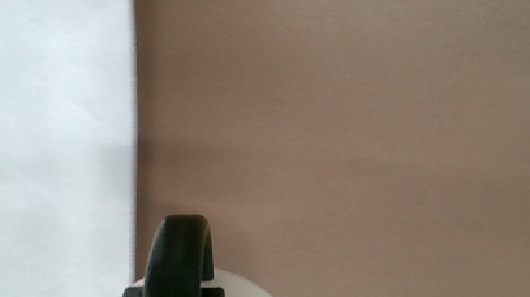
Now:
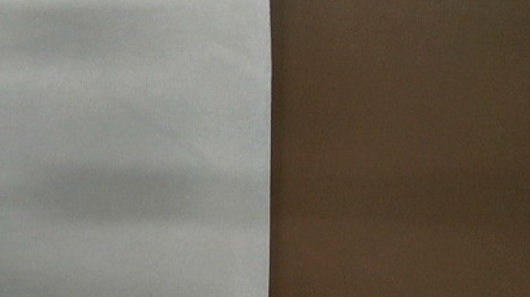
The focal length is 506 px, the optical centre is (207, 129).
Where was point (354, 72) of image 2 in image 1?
[209, 145]
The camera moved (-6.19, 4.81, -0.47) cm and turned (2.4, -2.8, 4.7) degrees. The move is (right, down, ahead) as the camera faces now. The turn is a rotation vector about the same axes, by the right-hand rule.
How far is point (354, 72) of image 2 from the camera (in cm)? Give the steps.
Match in image 1: (209, 145)
Lens distortion: small
With the camera's turn undone = (209, 145) rotated by (-2.4, 2.8, -4.7) degrees = (236, 165)
Disparity in x = 236 - 354 = -118 px
Pixels from centre = 236 - 207 = 29 px
Depth = (focal length · move right - pixels from centre · move ahead) / disparity = (506 · (-6.19) - 29 · (-0.47)) / (-118) = (-3132.14 - (-13.63)) / (-118) = -3118.51 / (-118) = 26.4 cm
